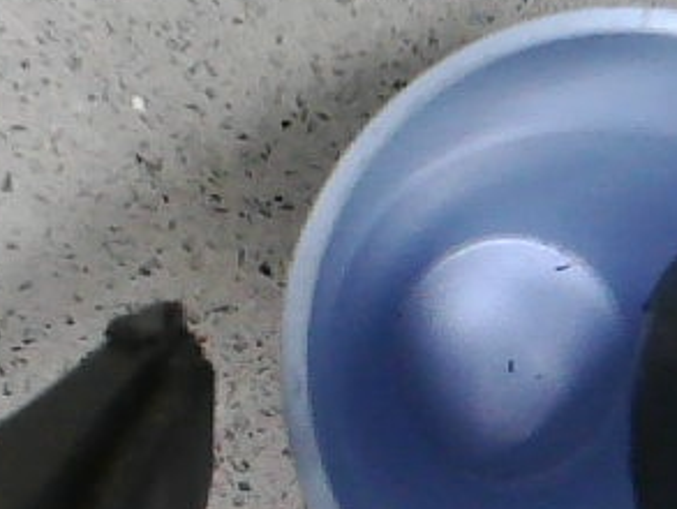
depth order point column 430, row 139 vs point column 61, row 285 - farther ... point column 61, row 285
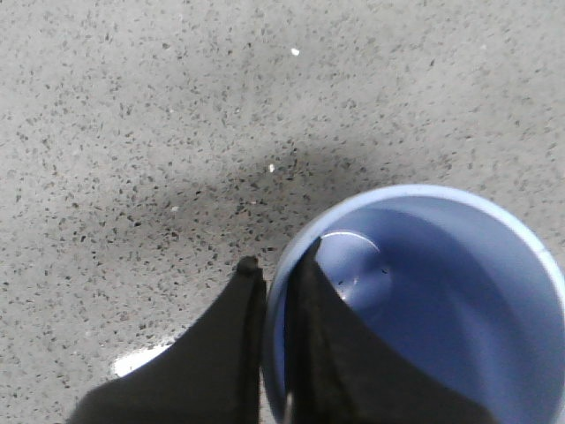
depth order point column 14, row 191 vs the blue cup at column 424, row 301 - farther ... point column 14, row 191
